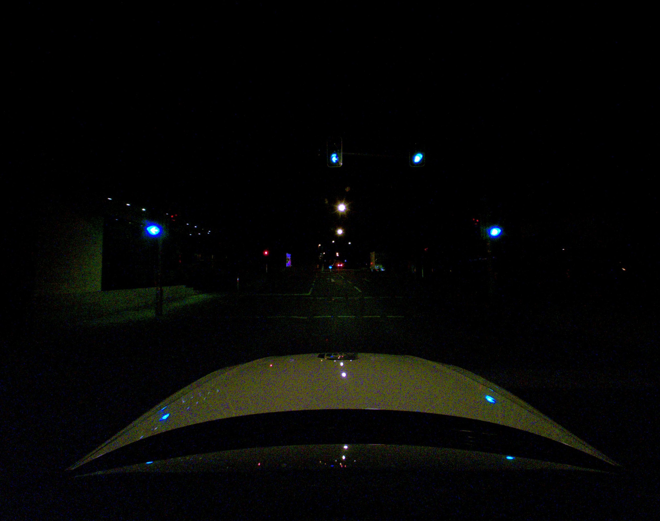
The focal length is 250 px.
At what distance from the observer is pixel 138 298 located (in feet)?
27.4

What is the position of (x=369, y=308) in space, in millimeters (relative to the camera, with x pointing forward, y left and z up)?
(8301, -1174, -1657)

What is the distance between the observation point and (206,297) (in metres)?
10.8

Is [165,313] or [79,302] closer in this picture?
[79,302]

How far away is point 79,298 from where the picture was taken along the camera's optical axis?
6.44 meters

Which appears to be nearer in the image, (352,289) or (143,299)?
(143,299)

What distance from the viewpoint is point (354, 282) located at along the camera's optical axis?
1931cm

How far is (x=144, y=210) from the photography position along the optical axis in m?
7.51

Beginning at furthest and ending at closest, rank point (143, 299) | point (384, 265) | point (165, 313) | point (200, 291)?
point (384, 265)
point (200, 291)
point (143, 299)
point (165, 313)

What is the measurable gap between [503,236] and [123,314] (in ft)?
107

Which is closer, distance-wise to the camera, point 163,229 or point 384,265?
point 163,229

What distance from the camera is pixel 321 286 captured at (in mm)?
16520

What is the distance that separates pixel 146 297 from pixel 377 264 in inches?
1009

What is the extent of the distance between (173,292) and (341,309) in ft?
23.4

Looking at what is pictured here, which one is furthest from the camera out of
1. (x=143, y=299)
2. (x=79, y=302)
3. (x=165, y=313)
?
(x=143, y=299)

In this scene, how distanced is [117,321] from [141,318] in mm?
499

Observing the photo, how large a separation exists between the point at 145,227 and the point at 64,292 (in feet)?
8.43

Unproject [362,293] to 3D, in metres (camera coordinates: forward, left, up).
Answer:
(12.15, -1.39, -1.69)

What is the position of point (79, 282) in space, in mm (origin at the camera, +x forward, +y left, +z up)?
(6479, 6687, -606)

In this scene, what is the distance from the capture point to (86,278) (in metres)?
6.65

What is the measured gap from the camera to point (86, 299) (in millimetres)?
6632

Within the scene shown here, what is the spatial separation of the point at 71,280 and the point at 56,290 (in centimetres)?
41

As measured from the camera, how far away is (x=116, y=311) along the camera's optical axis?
7.47 metres
